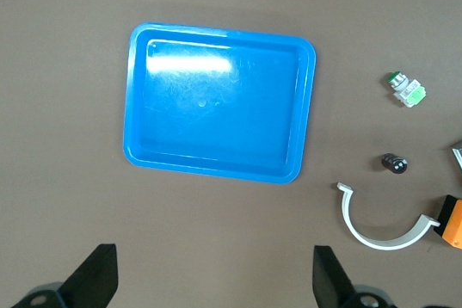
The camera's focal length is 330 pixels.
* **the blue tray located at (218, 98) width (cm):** 33.3
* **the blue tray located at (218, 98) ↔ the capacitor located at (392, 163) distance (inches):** 13.1
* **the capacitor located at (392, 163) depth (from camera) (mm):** 584
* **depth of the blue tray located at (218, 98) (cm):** 62.8
